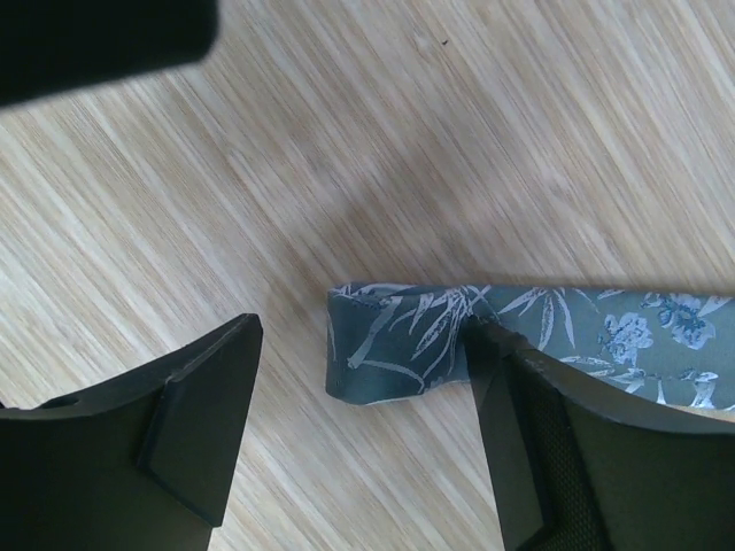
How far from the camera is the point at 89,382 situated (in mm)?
169

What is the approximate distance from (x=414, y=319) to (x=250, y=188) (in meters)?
0.07

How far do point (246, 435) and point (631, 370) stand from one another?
14.3 centimetres

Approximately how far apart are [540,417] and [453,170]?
9.1 cm

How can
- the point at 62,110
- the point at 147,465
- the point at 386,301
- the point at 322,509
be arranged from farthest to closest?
the point at 322,509, the point at 62,110, the point at 386,301, the point at 147,465

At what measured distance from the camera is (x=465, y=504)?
176 millimetres

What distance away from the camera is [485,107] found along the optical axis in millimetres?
151

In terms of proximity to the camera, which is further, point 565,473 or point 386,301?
point 386,301

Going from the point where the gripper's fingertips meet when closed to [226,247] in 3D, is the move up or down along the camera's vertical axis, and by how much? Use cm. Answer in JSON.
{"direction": "up", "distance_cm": 2.8}

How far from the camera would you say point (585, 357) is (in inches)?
6.14

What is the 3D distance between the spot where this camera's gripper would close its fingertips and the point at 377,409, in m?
0.04

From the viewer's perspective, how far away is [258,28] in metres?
0.15

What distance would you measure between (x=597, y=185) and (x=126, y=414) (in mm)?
154

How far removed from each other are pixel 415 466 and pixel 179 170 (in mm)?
140

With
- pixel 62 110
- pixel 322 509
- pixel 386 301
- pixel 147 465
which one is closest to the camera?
pixel 147 465

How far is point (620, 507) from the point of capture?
6.3 centimetres

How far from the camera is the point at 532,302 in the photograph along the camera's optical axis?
15.5 cm

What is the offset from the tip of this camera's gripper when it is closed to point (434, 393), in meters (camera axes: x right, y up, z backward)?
(0.027, -0.026, -0.019)

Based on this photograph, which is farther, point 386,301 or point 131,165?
point 131,165

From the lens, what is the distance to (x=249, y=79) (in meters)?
0.15

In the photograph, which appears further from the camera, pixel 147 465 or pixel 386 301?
pixel 386 301

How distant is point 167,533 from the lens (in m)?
0.09

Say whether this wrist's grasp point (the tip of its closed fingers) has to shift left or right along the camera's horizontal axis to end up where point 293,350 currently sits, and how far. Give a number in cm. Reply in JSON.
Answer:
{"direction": "left", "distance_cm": 2.5}

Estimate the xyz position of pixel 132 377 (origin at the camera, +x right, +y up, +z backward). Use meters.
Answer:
(-0.048, -0.021, -0.091)

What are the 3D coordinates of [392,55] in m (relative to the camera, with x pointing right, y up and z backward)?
(0.008, 0.073, -0.149)

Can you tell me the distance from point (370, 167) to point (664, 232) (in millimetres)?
106

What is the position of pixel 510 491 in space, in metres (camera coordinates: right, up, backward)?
(0.035, -0.053, -0.109)
